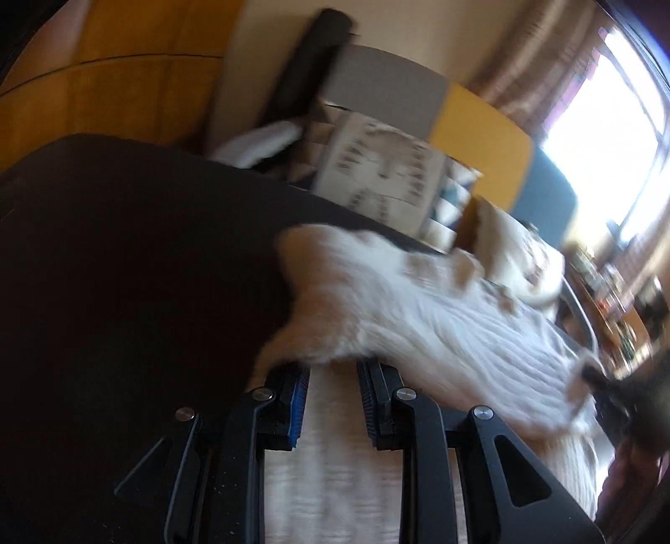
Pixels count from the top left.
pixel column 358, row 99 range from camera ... 56.9cm.
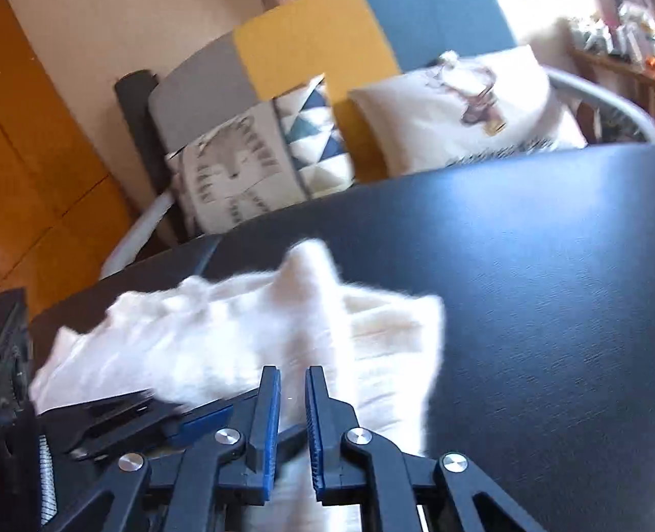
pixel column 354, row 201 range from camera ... 32.7cm.
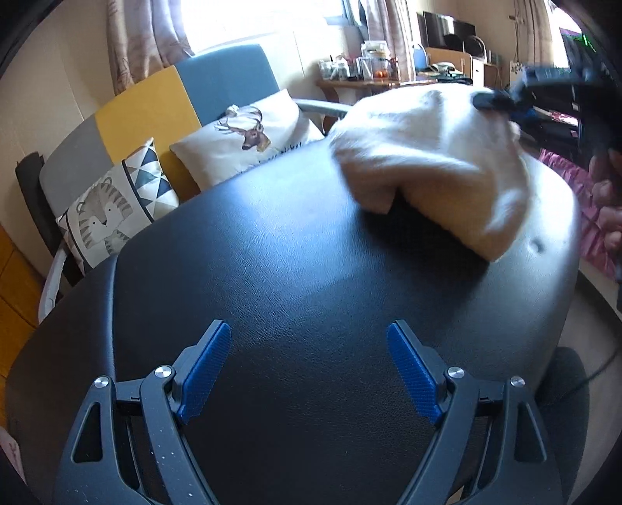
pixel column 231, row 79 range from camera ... 73.0cm.
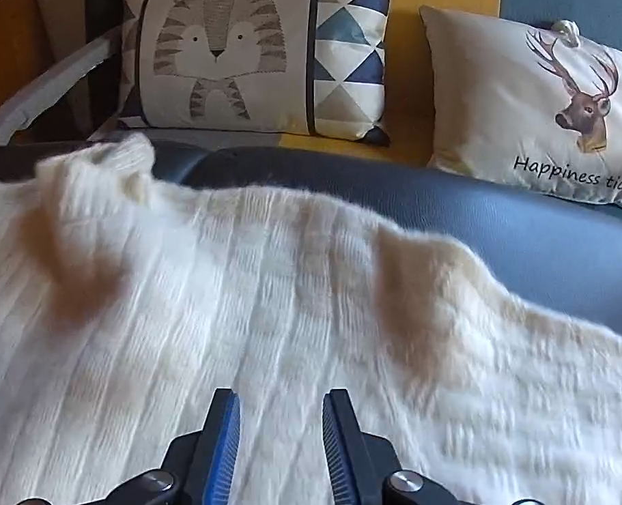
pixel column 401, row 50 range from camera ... 68.0cm.
